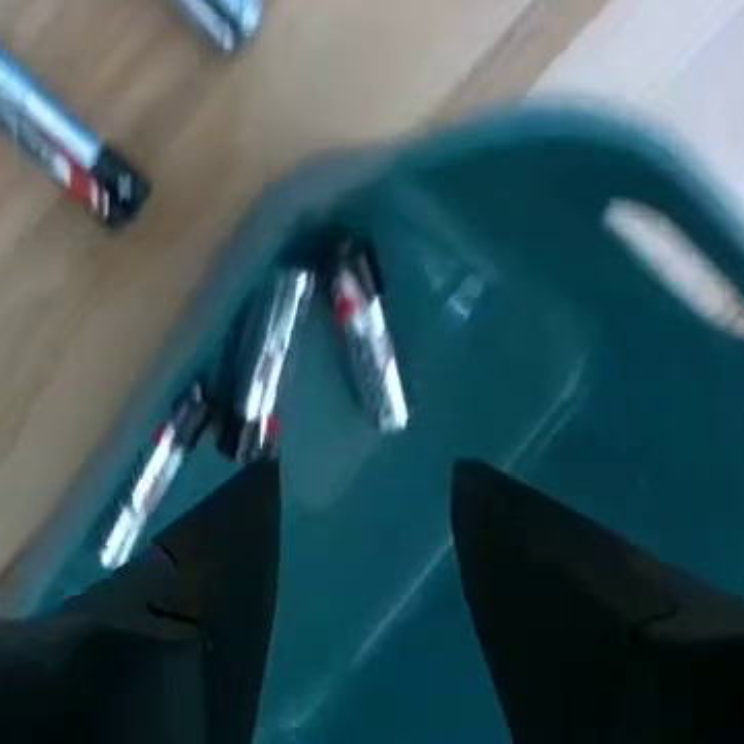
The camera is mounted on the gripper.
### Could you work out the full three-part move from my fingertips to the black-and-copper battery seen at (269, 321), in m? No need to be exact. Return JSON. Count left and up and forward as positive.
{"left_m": 0.02, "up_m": 0.01, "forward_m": 0.07}

